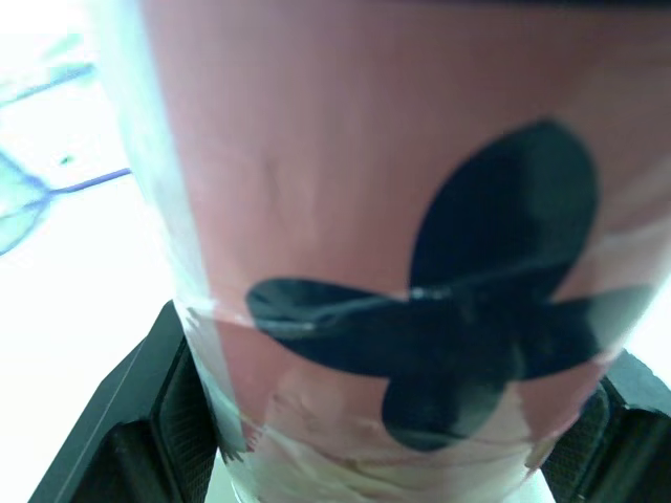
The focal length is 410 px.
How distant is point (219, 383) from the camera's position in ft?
0.208

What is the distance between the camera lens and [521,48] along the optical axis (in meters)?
0.041

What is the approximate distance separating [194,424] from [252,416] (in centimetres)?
1.2

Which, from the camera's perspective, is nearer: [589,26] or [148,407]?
[589,26]

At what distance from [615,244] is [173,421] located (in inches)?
2.64

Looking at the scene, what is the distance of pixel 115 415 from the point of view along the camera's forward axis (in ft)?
0.193

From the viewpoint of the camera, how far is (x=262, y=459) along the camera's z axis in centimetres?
6.6

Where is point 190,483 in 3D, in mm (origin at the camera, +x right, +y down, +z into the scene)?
(-24, 38, 66)

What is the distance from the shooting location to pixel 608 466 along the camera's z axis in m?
0.062

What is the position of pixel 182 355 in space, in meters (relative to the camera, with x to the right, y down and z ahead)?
(-0.025, 0.017, 0.067)

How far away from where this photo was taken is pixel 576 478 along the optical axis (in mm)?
65

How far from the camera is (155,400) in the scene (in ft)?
0.198

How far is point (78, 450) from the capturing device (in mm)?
56

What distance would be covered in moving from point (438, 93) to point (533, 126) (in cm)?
1.1

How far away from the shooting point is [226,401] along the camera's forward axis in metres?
0.064

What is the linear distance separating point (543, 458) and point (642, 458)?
1.6 centimetres

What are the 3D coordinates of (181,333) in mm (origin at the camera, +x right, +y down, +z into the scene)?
(-26, 14, 70)
